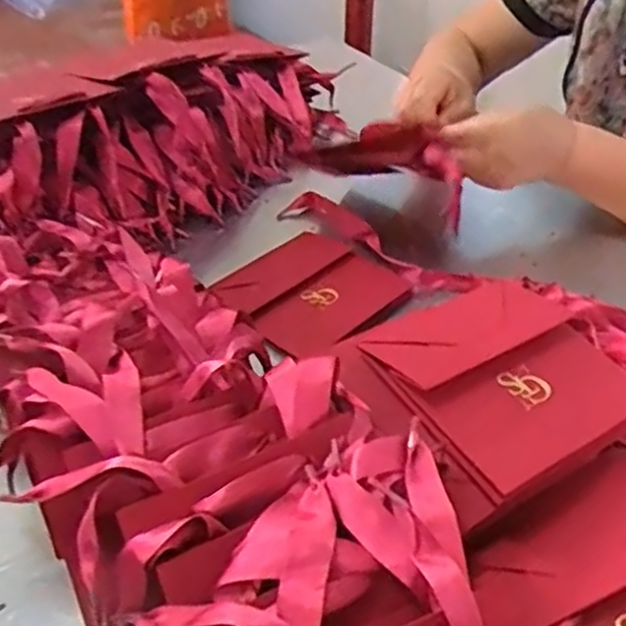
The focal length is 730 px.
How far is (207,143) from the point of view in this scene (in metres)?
0.76

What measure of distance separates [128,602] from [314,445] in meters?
0.12

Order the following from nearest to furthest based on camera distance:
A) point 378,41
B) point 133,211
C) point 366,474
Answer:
point 366,474
point 133,211
point 378,41

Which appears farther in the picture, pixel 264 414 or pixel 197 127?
pixel 197 127

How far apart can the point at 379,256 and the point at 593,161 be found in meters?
0.22

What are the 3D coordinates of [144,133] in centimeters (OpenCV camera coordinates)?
(-17.1, -18.2, 73.9)

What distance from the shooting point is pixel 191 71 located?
75.7 cm

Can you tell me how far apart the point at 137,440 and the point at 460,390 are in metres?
0.20

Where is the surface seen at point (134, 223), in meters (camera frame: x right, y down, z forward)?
(-0.170, -0.085, 0.697)

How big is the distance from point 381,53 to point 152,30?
685 millimetres

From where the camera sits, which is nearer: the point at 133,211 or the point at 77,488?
the point at 77,488

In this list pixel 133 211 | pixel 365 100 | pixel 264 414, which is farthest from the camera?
pixel 365 100

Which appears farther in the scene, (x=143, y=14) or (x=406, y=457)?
(x=143, y=14)

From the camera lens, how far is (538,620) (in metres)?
0.38

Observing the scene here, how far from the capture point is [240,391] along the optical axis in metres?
0.44

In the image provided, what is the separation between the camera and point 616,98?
37.91 inches

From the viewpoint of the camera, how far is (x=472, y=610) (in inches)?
13.46

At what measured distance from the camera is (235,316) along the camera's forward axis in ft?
1.65

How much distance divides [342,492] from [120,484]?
0.376 ft

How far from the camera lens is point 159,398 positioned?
0.44m

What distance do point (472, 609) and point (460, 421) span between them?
0.14m

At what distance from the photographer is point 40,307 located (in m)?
0.51

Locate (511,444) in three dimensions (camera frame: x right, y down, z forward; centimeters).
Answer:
(12.3, 8.1, 45.7)
